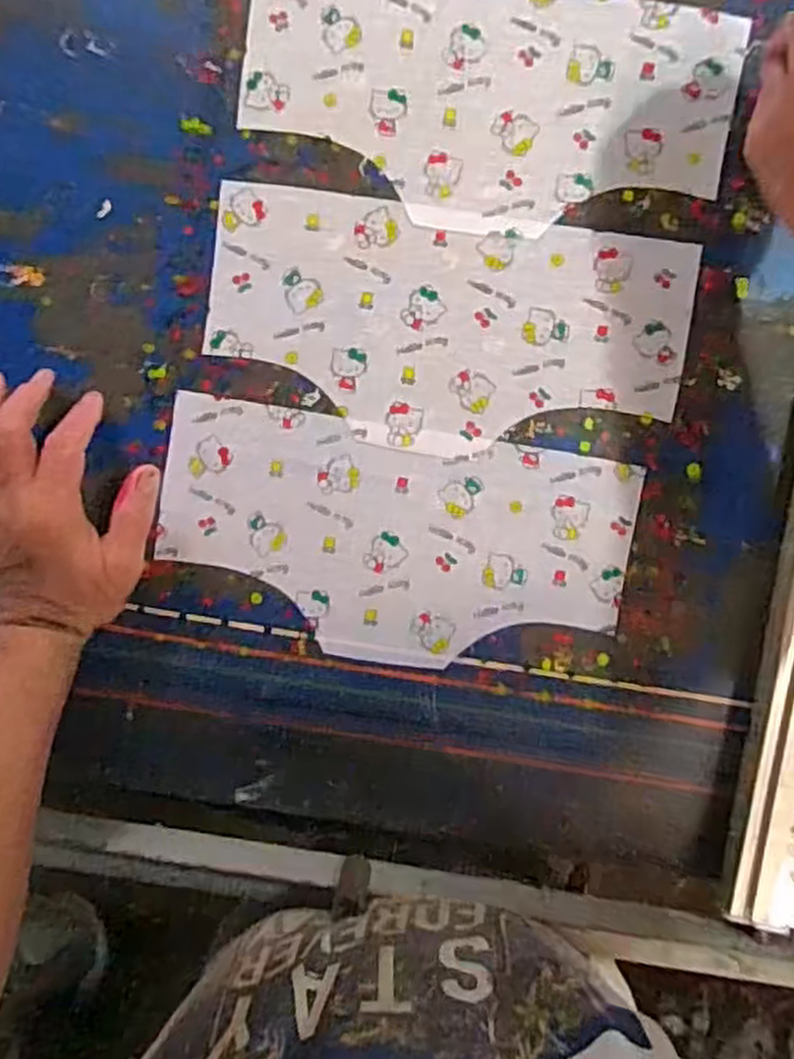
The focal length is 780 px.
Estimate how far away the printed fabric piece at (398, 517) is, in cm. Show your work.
Edge pixels: (160, 508), (624, 582)
Real size ≈ 30.9 cm
Apparent size = √((624 − 160)² + (582 − 508)²) = 470 px
Distance from the camera = focal length × real size ÷ apparent size = 780 × 30.9 ÷ 470 = 51.3 cm
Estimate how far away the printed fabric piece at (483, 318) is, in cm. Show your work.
Edge pixels: (208, 292), (685, 362)
Real size ≈ 30.9 cm
Apparent size = √((685 − 208)² + (362 − 292)²) = 482 px
Distance from the camera = focal length × real size ÷ apparent size = 780 × 30.9 ÷ 482 = 50.0 cm
